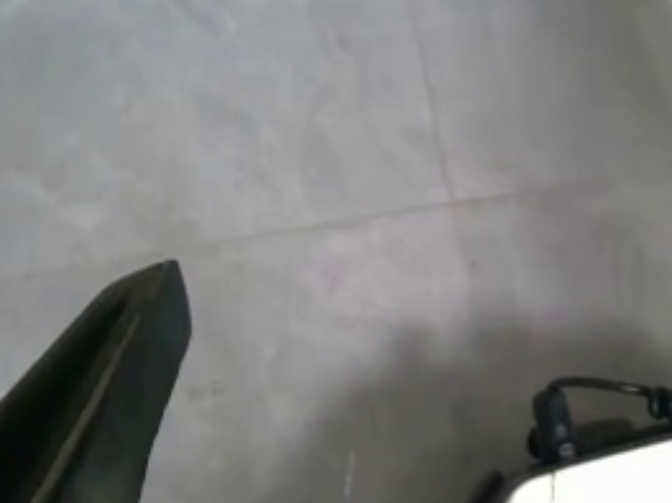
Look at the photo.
- Could you check if the spot at [338, 310] is closer to the camera than 50 cm? (yes/no)
- no
- Checking: how far is the spot at [157, 105] from my camera right now? Round it.
- 81 cm
- How far away from the viewer does the spot at [200, 460] sit? Round it.
- 76 cm
- Give the depth of the spot at [121, 19] relative to the camera. Round it.
- 83 cm
